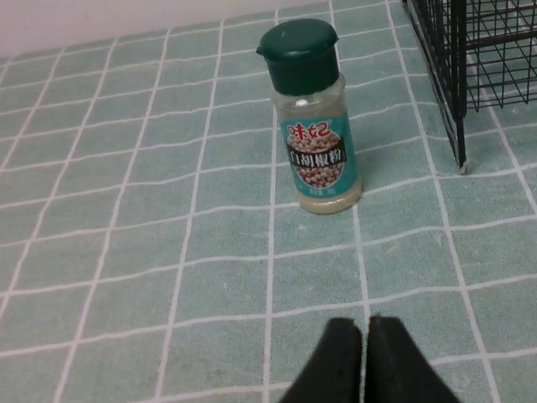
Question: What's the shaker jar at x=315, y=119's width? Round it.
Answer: Somewhere near 0.03 metres.

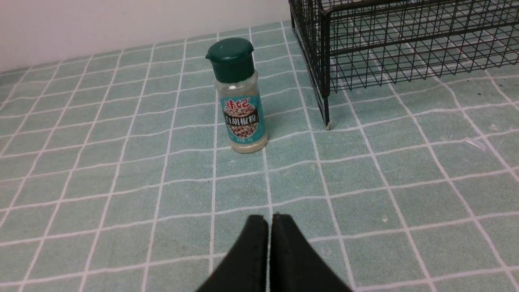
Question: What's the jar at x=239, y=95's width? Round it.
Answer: Somewhere near 0.03 metres.

